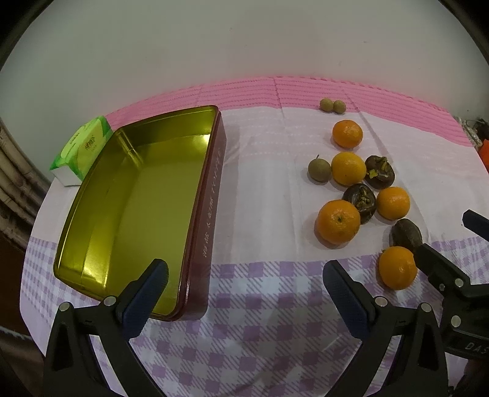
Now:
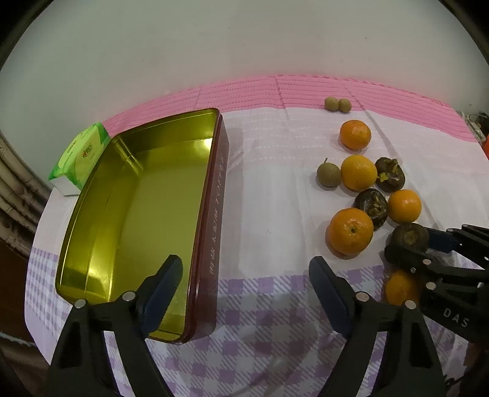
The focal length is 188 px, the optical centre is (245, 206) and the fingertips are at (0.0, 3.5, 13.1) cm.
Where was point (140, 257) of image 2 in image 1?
[136, 246]
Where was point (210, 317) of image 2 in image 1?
[201, 300]
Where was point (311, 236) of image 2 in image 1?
[300, 226]
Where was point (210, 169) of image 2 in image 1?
[206, 162]
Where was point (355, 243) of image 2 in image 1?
[342, 232]
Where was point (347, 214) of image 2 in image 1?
[334, 205]
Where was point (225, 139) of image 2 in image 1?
[222, 135]
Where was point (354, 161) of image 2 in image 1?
[345, 157]
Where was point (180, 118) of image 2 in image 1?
[181, 113]
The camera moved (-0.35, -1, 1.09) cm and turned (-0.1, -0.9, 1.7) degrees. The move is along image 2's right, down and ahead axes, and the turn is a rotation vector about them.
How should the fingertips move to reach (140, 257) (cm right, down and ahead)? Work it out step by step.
Same point in image 1: (136, 246)
Lens distortion: too large to triangulate
Estimated depth ≈ 17.3 cm
Right of the camera ≈ -11.2 cm
Down from the camera ≈ 5.5 cm
From the fingertips = (right, down, depth) − fingertips = (-11.2, 5.5, 17.3) − (0.0, 3.5, 13.1) = (-11.2, 2.0, 4.2) cm
Between the fingers? no
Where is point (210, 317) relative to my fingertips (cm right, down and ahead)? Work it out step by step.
Same point in image 1: (201, 300)
Lens distortion: too large to triangulate
Estimated depth ≈ 11.9 cm
Right of the camera ≈ -2.6 cm
Down from the camera ≈ 8.1 cm
From the fingertips = (right, down, depth) − fingertips = (-2.6, 8.1, 11.9) − (0.0, 3.5, 13.1) = (-2.6, 4.6, -1.2) cm
Between the fingers? no
